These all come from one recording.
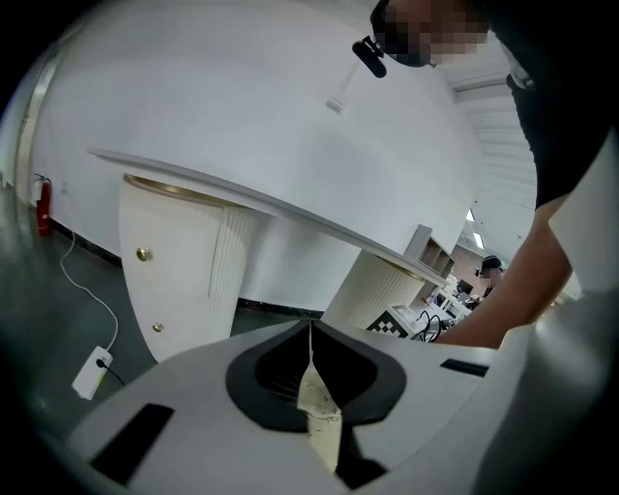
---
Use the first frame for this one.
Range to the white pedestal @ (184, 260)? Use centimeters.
23.7 cm or so.
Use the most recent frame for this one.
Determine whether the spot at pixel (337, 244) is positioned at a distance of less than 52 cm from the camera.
no
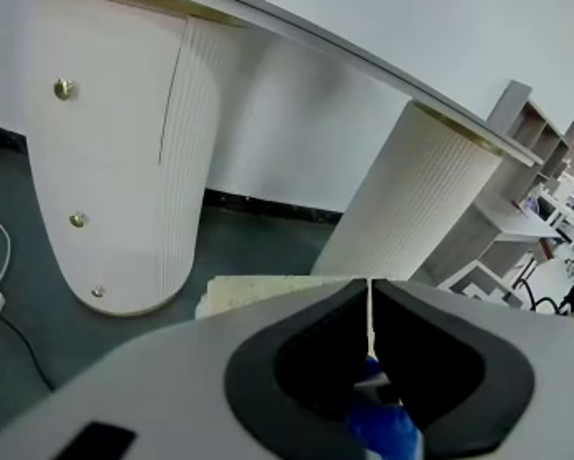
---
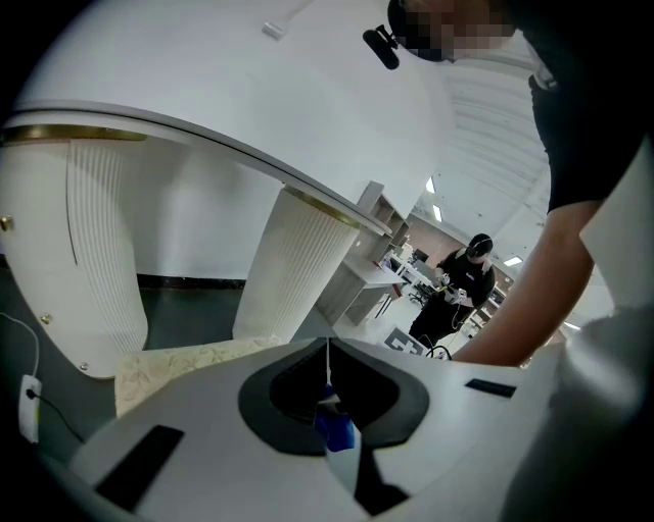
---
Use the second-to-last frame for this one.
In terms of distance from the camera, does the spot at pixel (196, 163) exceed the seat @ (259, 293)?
yes
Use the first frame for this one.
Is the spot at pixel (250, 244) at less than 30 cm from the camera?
no
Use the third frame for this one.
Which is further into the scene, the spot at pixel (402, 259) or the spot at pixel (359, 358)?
The spot at pixel (402, 259) is further away.
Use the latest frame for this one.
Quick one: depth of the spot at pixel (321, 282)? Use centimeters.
I'd say 49.9 cm.
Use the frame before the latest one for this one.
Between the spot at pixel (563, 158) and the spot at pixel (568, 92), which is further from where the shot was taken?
The spot at pixel (563, 158) sits farther back.
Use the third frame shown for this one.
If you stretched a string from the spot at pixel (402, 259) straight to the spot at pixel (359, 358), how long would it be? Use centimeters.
Straight line: 402.7 cm.
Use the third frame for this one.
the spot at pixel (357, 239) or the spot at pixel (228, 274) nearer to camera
The nearer one is the spot at pixel (228, 274).
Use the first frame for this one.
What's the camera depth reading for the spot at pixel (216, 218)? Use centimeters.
The camera is 24.6 cm from the spot at pixel (216, 218).
